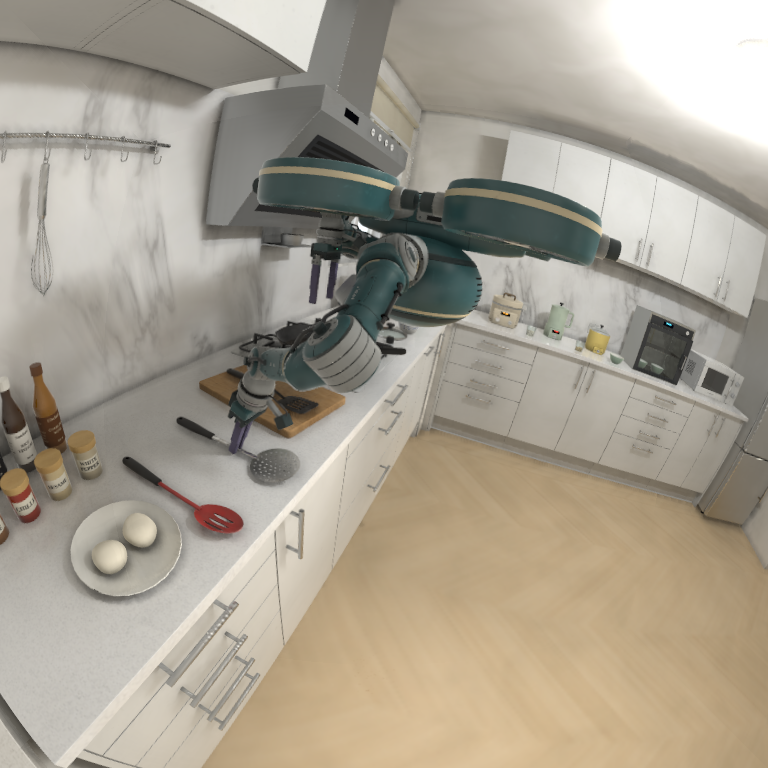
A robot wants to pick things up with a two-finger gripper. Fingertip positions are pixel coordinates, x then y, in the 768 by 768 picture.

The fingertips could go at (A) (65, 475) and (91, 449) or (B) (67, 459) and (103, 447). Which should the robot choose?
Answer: B

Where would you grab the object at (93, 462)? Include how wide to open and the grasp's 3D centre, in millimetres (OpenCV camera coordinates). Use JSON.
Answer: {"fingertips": [[68, 457], [101, 445]], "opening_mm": 80, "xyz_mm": [-588, 133, 522]}

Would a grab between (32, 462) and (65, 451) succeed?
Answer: No

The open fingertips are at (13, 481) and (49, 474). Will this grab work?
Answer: No

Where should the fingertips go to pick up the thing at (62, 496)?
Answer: [[35, 478], [68, 463]]

